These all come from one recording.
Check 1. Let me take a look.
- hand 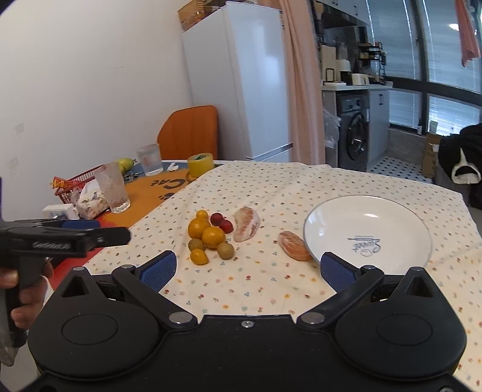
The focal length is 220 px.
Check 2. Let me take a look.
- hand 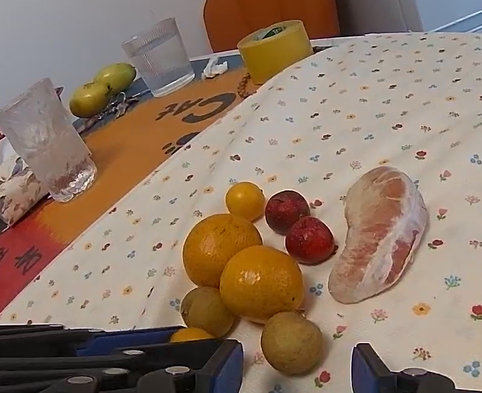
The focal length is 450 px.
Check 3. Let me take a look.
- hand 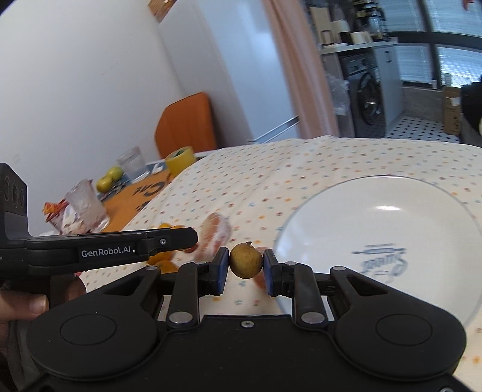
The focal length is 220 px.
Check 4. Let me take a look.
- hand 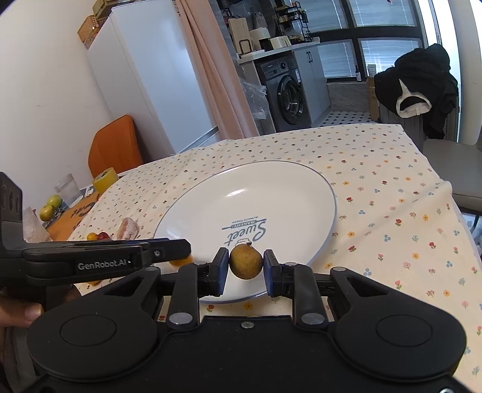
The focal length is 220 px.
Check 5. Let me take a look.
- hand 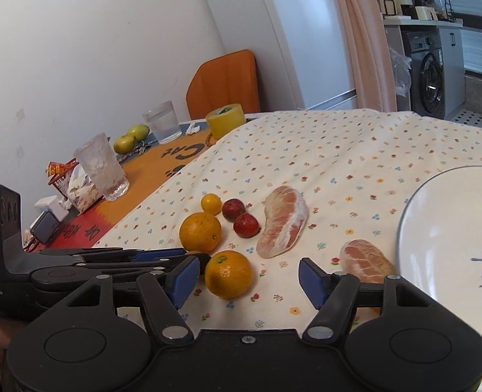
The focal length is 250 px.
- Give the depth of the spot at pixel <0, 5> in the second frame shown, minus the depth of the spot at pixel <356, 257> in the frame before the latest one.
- 859 mm
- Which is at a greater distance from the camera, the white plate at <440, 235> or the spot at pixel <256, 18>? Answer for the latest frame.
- the spot at pixel <256, 18>
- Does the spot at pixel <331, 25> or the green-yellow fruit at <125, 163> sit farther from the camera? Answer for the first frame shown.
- the spot at pixel <331, 25>
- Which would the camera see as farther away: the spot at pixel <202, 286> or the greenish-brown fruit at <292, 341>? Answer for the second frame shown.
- the spot at pixel <202, 286>
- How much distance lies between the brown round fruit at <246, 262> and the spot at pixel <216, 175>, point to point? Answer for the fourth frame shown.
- 209 mm
